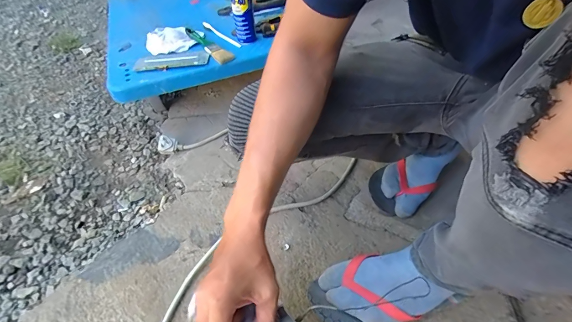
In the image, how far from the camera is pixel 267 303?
0.35m

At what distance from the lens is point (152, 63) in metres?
0.73

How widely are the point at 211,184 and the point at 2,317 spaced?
42.2 cm

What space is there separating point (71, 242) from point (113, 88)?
0.35 meters

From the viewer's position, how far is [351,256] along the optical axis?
0.59 m

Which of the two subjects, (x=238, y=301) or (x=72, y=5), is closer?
(x=238, y=301)

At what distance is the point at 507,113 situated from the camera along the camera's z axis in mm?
197

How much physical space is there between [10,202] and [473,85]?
0.93 meters

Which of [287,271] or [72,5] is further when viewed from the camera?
[72,5]

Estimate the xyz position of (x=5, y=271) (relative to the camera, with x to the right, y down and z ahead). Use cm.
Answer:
(-53.2, 20.9, 56.1)

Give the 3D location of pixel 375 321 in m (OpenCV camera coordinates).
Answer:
(0.144, 0.260, 0.489)

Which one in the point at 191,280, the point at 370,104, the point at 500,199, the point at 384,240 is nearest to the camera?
the point at 500,199

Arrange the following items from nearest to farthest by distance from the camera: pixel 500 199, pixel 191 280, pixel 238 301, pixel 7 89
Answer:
1. pixel 500 199
2. pixel 238 301
3. pixel 191 280
4. pixel 7 89

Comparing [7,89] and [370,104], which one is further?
[7,89]

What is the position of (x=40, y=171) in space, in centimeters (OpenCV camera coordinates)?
(-61.1, 2.6, 73.6)

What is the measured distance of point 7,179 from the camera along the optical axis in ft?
2.33

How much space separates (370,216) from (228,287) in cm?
40.0

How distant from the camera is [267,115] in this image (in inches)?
15.02

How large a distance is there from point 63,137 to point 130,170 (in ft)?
0.81

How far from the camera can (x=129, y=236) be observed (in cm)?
60.9

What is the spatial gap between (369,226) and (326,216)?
91 mm

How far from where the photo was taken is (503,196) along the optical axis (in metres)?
0.18

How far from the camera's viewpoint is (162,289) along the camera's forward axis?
525 millimetres
